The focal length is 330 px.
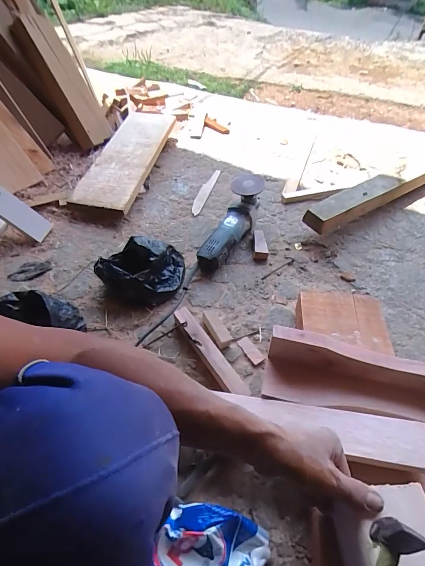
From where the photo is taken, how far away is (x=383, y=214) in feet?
3.01

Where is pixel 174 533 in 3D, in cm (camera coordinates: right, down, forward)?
(-4.8, 32.1, 42.4)

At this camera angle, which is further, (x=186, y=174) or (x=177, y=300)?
(x=186, y=174)

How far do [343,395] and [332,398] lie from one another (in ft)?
0.06

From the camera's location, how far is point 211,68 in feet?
6.29

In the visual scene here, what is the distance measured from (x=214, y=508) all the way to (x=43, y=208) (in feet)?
2.69

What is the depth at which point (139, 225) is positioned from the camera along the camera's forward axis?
0.88 metres

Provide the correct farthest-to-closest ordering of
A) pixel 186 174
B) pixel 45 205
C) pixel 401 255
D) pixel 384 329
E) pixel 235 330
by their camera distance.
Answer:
pixel 186 174 > pixel 45 205 > pixel 401 255 > pixel 235 330 > pixel 384 329

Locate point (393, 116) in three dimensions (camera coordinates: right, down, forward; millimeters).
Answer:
(859, -790, 1571)

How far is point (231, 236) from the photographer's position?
0.79 metres

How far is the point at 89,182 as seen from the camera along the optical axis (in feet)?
3.05

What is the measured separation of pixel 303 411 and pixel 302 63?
245.3 cm

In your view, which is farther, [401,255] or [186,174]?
[186,174]

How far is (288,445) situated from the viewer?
0.34m

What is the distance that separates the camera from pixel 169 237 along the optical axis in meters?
0.86

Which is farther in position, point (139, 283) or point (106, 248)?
point (106, 248)

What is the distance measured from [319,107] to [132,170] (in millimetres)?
1149

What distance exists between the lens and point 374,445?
0.44m

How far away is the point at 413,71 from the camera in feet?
7.07

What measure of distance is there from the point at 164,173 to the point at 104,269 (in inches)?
19.19

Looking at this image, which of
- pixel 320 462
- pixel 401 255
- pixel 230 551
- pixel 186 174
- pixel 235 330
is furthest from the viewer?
pixel 186 174

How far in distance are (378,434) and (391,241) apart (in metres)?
0.56

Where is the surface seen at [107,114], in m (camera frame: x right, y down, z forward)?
(-0.393, -0.631, 1.239)
